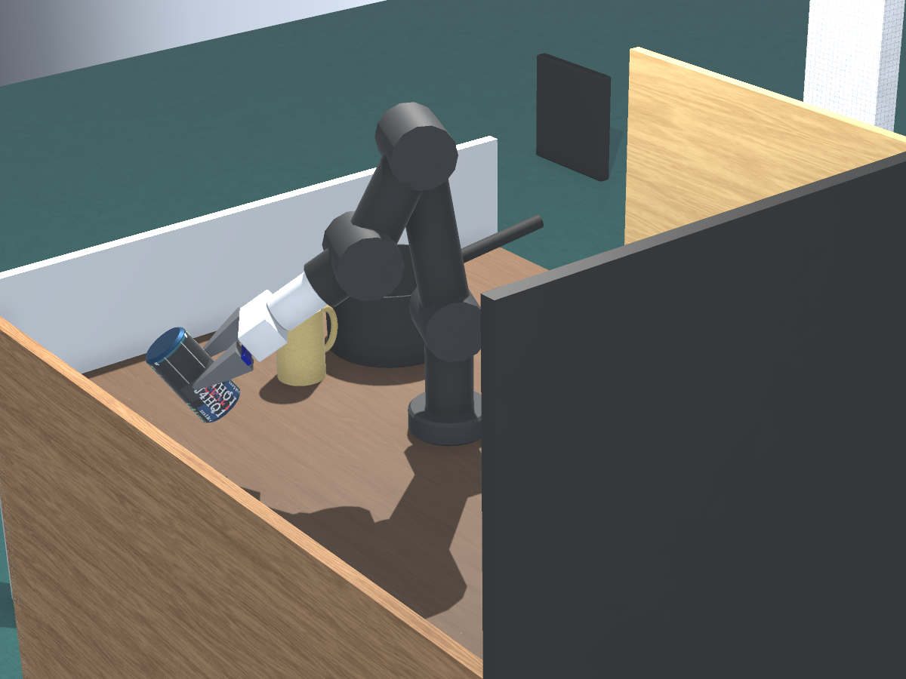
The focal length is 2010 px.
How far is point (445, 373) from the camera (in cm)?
270.3
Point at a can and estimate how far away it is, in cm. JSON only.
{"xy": [186, 370], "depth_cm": 260.6}
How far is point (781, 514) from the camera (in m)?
2.196
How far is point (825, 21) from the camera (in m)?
4.630
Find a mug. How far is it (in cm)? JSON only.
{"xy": [306, 351], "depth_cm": 287.4}
